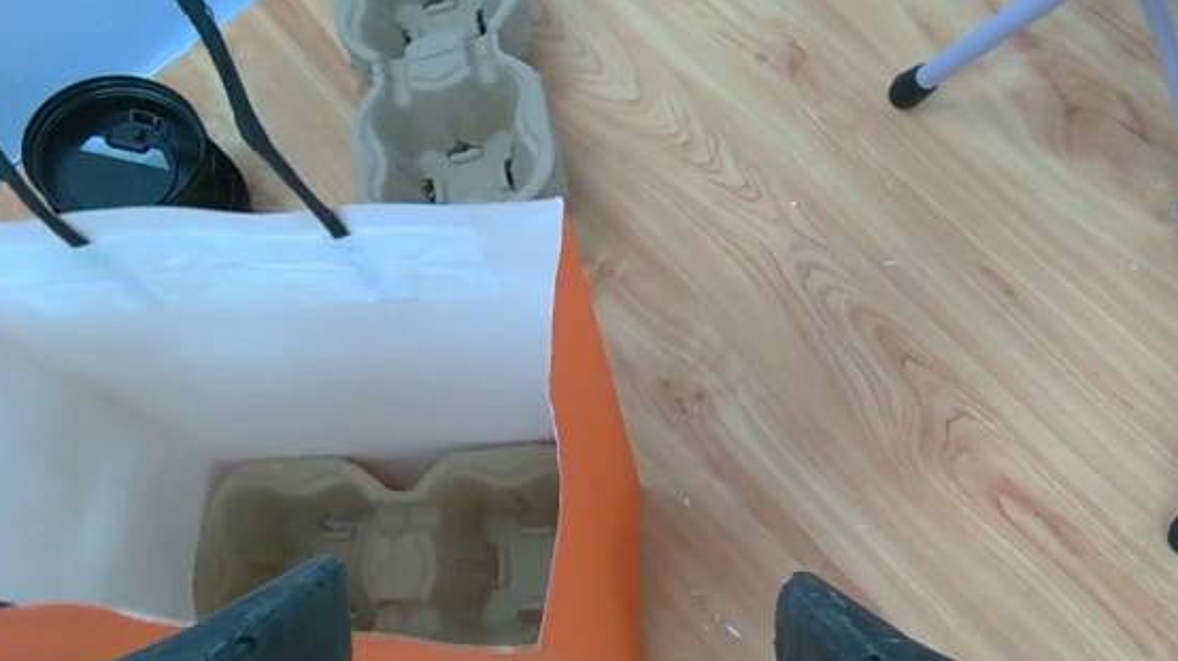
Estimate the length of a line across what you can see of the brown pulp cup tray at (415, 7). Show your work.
Physical span ≈ 10.9 cm
Edges: (337, 23), (532, 23)
Span in pixels = 532 - 337 = 195 px
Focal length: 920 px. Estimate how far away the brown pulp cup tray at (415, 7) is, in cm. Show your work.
Distance from the camera = focal length × physical span / span in pixels = 920 × 10.9 / 195 = 51.4 cm
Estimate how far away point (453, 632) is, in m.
0.430
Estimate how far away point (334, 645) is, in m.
0.139
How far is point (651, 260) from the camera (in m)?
0.518
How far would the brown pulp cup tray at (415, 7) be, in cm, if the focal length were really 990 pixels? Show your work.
Distance from the camera = focal length × physical span / span in pixels = 990 × 10.9 / 195 = 55.3 cm
